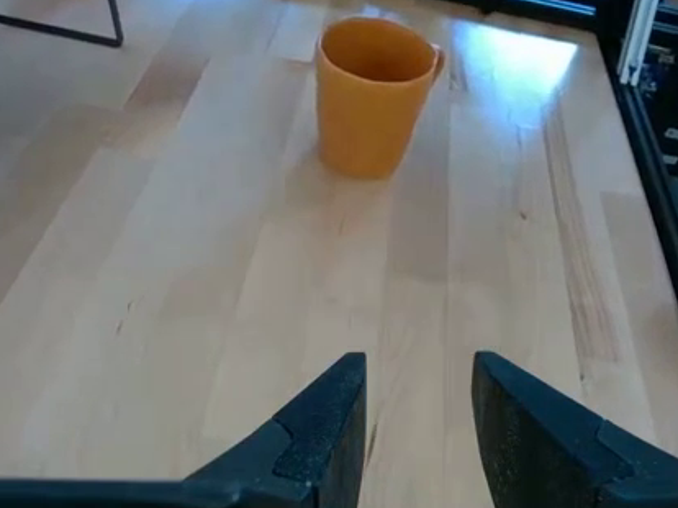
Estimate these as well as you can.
Q1. Let me know whether the bright orange mug at (380,63) exceeds 5 inches in width. Answer yes or no.
A1. no

Q2. Measure the bright orange mug at (380,63) for me, longest side. Report lengths in inches. Number only.
A2. 4.8

